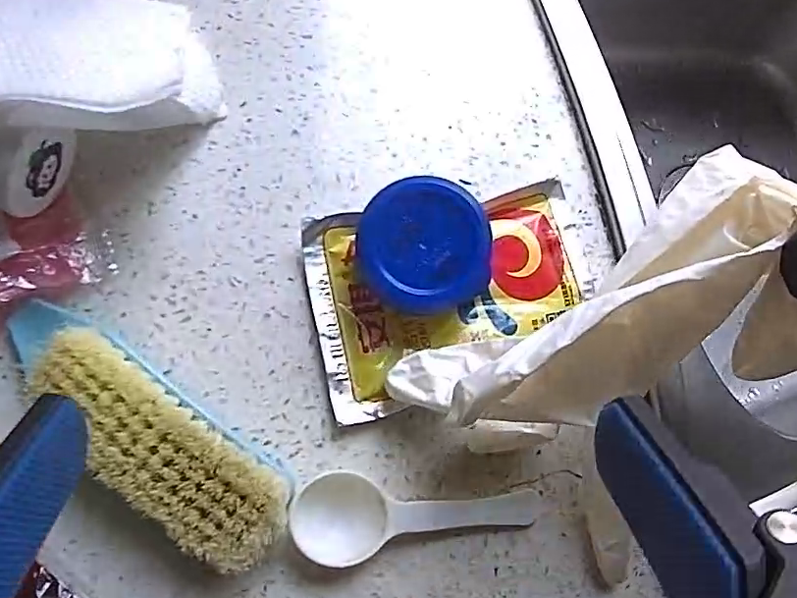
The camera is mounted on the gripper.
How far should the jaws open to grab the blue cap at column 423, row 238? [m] ~0.04 m
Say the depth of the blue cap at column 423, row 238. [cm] ~19 cm
